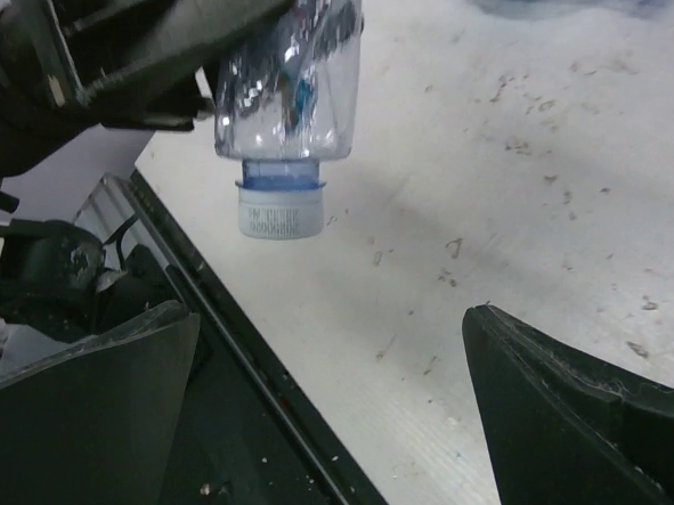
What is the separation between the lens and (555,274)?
0.28 meters

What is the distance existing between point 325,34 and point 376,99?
279 millimetres

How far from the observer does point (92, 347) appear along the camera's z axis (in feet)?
0.33

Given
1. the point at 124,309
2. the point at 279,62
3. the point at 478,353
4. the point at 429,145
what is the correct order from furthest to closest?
the point at 124,309 > the point at 429,145 > the point at 279,62 > the point at 478,353

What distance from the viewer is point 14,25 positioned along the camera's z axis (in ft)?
0.65

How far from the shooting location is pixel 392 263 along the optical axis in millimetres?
354

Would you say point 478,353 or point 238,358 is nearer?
point 478,353

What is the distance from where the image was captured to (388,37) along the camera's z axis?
1.461ft

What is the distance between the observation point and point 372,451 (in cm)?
31.1

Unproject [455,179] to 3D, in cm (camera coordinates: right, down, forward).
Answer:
(8.3, -5.1, 34.8)

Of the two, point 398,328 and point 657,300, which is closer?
point 657,300

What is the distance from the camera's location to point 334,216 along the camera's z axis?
40.6 centimetres

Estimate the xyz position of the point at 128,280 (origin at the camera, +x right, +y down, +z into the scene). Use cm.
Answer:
(-19.4, 2.6, 46.0)

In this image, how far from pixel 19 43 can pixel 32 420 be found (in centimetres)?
18.9

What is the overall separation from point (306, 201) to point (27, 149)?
0.17 m

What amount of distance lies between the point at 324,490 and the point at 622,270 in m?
0.22

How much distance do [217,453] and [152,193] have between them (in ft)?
1.14

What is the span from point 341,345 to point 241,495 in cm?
13.0

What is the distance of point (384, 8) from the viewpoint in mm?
463

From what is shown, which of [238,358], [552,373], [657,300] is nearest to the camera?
[552,373]

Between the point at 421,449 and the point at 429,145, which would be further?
the point at 429,145

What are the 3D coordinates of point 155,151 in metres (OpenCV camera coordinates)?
(-0.235, -0.131, 0.640)

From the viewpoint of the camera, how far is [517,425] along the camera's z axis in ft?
0.35
